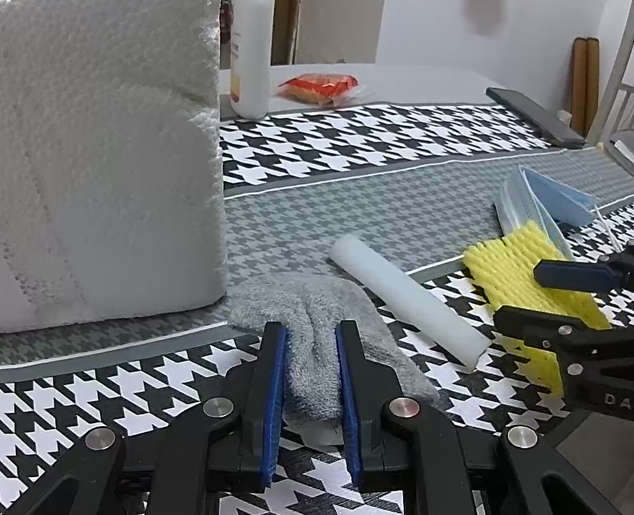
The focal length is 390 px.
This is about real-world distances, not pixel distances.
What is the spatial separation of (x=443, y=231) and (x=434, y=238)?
0.011 meters

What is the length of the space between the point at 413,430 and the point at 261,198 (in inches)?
8.82

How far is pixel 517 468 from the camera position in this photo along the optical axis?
5.9 centimetres

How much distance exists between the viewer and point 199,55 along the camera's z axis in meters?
0.112

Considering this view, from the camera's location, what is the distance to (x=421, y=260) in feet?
0.808

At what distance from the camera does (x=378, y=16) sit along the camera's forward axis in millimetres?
1241

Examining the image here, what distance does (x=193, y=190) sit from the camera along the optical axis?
147mm

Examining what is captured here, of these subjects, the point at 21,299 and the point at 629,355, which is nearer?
the point at 629,355

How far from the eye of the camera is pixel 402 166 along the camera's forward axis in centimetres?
32.8

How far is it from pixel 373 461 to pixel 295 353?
0.154 ft

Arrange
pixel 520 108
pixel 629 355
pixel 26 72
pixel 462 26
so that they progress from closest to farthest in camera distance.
pixel 26 72 → pixel 629 355 → pixel 520 108 → pixel 462 26

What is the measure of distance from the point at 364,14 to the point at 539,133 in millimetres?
1176

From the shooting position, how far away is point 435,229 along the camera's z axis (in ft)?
0.883

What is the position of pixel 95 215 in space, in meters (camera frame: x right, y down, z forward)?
(-0.089, -0.016, 0.138)

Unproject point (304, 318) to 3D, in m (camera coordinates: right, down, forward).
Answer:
(-0.004, 0.020, 0.128)

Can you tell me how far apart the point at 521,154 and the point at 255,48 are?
0.307 m

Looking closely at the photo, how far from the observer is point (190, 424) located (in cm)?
7.3

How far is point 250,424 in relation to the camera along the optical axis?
0.251ft

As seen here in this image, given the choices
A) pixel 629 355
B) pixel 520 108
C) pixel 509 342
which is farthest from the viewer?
pixel 520 108

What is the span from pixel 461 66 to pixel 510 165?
56.25 inches

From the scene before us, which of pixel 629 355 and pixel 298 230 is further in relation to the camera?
pixel 298 230

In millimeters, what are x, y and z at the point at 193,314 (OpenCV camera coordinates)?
(-65, 31, 198)

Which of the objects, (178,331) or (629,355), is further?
(178,331)
